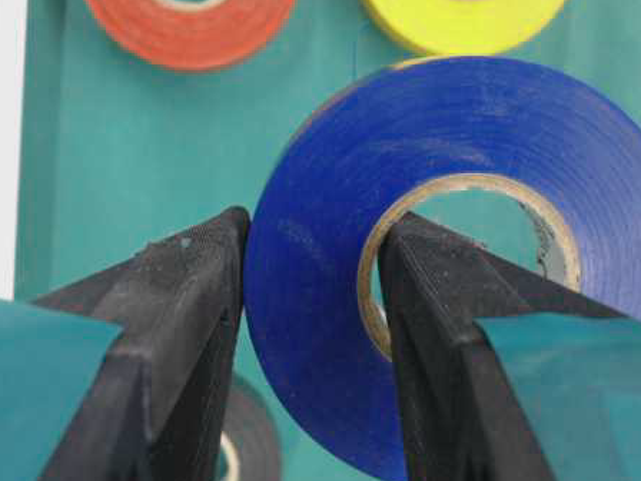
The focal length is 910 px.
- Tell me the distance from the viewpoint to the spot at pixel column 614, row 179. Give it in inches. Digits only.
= 5.3
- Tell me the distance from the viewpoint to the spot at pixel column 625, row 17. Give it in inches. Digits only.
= 13.1
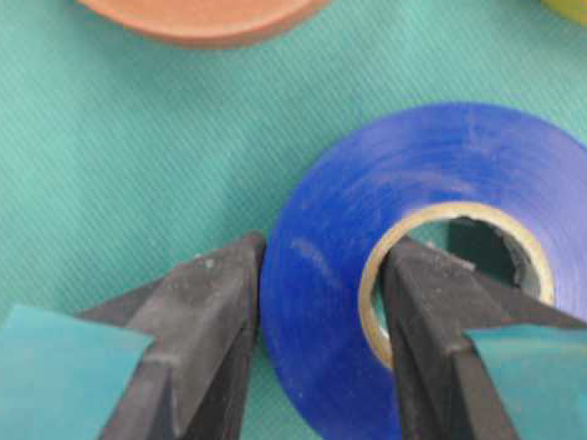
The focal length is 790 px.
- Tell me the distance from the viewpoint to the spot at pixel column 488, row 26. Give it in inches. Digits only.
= 6.7
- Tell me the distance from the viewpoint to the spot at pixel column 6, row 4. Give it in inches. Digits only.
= 6.5
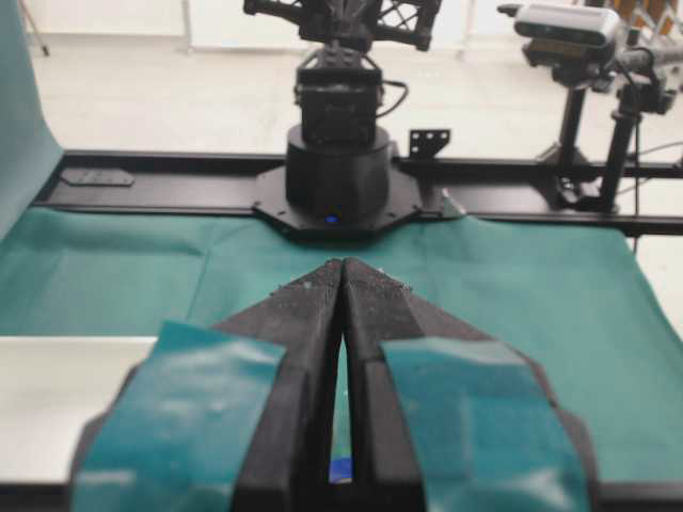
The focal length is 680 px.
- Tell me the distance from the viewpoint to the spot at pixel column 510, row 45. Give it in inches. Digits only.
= 176.6
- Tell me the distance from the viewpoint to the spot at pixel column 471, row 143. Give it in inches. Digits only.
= 118.1
